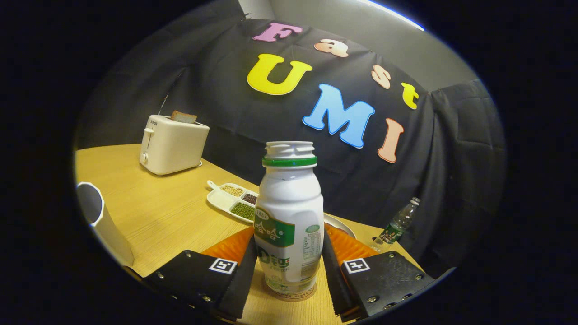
In camera coordinates, the toaster @ (x=171, y=143) has a depth of 30 centimeters.
In camera coordinates, the open-necked bottle @ (x=289, y=217) has a depth of 9 centimeters.
In camera coordinates, the point at (x=339, y=149) has a depth of 68 centimeters.
In camera coordinates, the point at (x=352, y=170) has a depth of 70 centimeters.
In camera coordinates, the point at (x=197, y=177) has a depth of 43 centimeters.
